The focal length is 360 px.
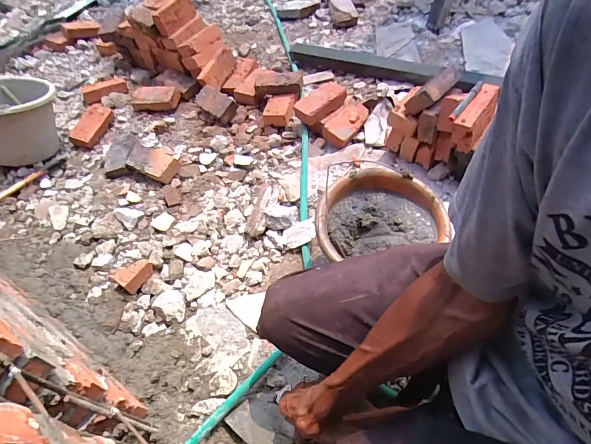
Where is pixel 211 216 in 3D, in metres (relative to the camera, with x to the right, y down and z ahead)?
(-0.228, -0.014, 0.988)

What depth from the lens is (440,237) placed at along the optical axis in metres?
0.706

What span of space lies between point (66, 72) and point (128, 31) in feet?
1.489

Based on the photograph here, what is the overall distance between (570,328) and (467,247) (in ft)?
0.307

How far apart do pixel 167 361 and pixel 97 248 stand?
403 millimetres

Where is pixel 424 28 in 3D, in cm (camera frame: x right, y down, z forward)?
(53.9, -80.9, 152.3)

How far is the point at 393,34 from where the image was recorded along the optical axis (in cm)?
148.6

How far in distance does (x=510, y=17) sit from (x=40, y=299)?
1.915m

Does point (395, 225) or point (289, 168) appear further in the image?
point (289, 168)

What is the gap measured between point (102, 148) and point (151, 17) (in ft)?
1.722

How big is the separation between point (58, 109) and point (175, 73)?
0.501 m

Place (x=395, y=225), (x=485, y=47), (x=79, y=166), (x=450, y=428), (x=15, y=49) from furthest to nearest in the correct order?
(x=15, y=49) > (x=485, y=47) > (x=79, y=166) > (x=395, y=225) > (x=450, y=428)

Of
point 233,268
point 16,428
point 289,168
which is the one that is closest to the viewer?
point 16,428

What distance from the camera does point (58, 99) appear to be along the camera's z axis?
4.900ft

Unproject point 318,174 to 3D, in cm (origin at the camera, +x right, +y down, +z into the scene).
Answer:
(6.4, -13.4, 102.8)

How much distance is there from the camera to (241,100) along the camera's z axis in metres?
1.310

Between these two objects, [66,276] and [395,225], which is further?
[66,276]

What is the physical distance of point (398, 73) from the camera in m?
1.286

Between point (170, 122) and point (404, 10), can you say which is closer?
point (170, 122)

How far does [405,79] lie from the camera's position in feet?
4.183

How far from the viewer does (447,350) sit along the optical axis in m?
0.391

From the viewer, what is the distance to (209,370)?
2.341 feet

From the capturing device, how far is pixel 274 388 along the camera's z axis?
2.242 ft
